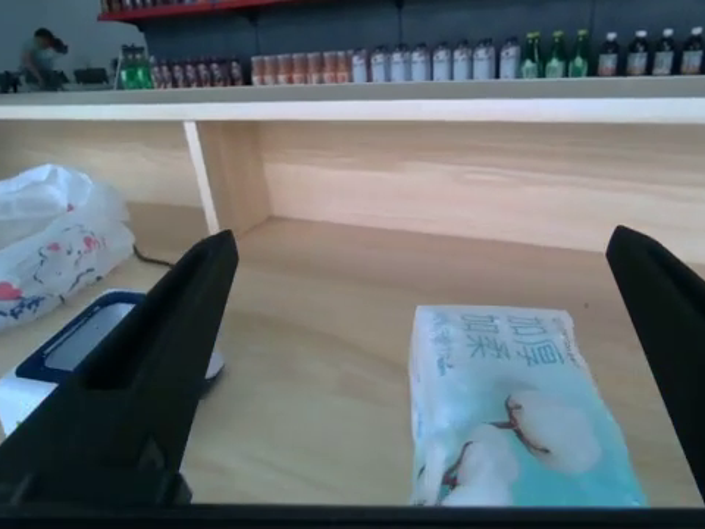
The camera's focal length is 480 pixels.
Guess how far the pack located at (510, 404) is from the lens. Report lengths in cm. I'd estimate 21.4 centimetres.
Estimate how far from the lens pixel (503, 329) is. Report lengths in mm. The camera is 271 millimetres from pixel (503, 329).
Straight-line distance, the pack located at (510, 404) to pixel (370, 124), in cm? Around 39.1 centimetres, point to point.
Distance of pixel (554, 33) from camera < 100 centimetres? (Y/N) N.
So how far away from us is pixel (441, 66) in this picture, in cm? That's 190.2 centimetres.
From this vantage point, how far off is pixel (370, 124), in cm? It's about 53.3 centimetres away.
